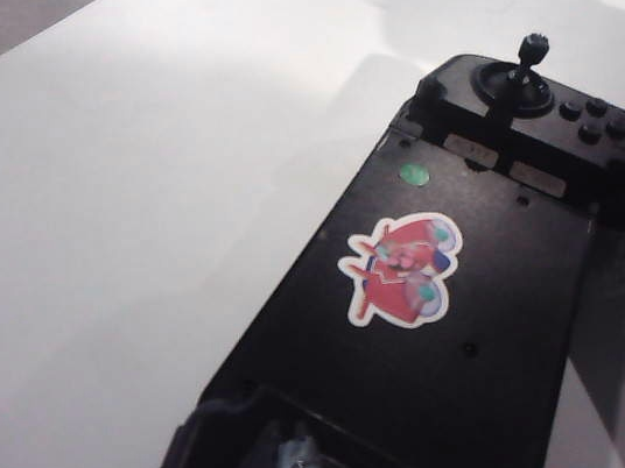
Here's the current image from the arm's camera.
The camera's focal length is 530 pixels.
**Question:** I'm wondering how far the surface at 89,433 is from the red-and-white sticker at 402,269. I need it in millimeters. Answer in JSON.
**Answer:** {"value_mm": 96}

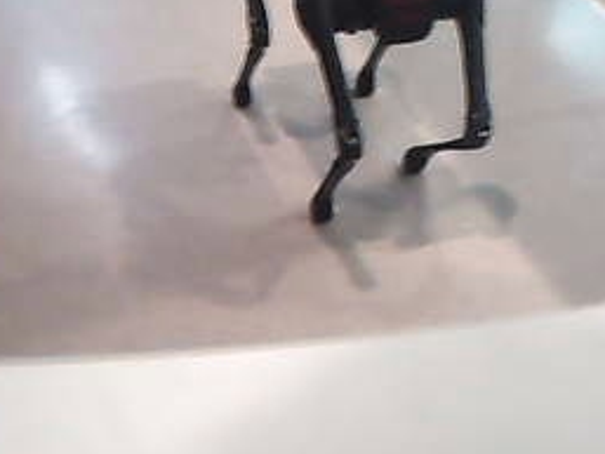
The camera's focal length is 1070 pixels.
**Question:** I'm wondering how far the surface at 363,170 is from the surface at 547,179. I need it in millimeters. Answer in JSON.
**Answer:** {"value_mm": 356}

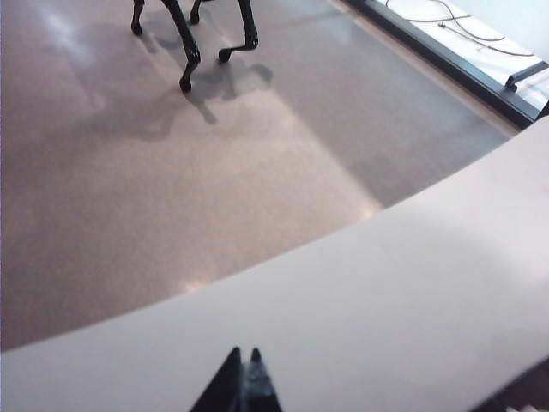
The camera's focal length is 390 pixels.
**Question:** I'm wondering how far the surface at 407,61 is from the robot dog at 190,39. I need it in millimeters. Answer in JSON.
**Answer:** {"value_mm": 996}

